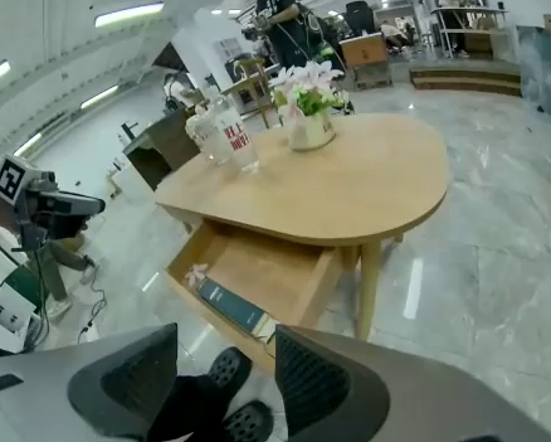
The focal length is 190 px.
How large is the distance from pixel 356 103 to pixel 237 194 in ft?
7.901

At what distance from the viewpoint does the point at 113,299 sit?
0.953 meters

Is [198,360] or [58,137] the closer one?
[198,360]

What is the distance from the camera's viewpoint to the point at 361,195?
0.285m

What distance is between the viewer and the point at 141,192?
8.208 ft

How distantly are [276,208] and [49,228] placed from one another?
405mm

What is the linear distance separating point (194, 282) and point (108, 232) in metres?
2.778

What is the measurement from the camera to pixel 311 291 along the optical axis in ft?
0.816

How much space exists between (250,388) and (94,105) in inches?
266.99

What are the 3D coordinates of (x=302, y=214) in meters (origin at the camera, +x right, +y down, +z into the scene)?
(0.041, -0.010, 0.296)

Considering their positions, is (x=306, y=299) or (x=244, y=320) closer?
(x=306, y=299)

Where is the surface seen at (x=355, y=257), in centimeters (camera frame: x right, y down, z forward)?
(14.0, 6.1, 32.9)

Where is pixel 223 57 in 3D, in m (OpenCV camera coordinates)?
(-0.915, -3.592, 3.355)

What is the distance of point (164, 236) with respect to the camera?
1.353 metres

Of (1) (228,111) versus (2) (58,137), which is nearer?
(1) (228,111)

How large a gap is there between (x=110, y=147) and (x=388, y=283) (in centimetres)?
661.0

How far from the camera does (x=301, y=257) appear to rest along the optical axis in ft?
1.207

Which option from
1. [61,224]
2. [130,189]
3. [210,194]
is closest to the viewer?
[61,224]

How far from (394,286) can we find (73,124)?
6.831 m

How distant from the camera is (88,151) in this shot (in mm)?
3619

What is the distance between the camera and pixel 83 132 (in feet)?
11.100

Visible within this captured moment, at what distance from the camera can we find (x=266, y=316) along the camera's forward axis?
11.34 inches

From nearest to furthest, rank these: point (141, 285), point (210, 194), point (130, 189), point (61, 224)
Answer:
point (61, 224), point (210, 194), point (141, 285), point (130, 189)
